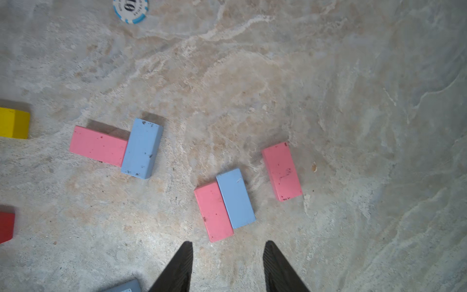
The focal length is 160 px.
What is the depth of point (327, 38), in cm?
20.5
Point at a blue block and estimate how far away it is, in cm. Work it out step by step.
Position in the image: (231, 183)
Opposite edges: (224, 202), (247, 194)
Span in pixels = √((247 - 224)² + (202 - 194)²) = 24 px
Physical span ≈ 2.8 cm
Depth = focal length · physical span / span in pixels = 160 · 2.8 / 24 = 18.7 cm
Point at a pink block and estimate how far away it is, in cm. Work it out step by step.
Position in the image: (99, 146)
Opposite edges: (71, 138), (124, 153)
Span in pixels = √((124 - 71)² + (153 - 138)²) = 55 px
Physical span ≈ 6.1 cm
Depth = focal length · physical span / span in pixels = 160 · 6.1 / 55 = 17.7 cm
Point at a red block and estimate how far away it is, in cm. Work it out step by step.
Position in the image: (208, 195)
Opposite edges: (201, 215), (225, 208)
Span in pixels = √((225 - 201)² + (215 - 208)²) = 25 px
Physical span ≈ 2.8 cm
Depth = focal length · physical span / span in pixels = 160 · 2.8 / 25 = 17.9 cm
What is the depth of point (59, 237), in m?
0.198
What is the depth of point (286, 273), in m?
0.068
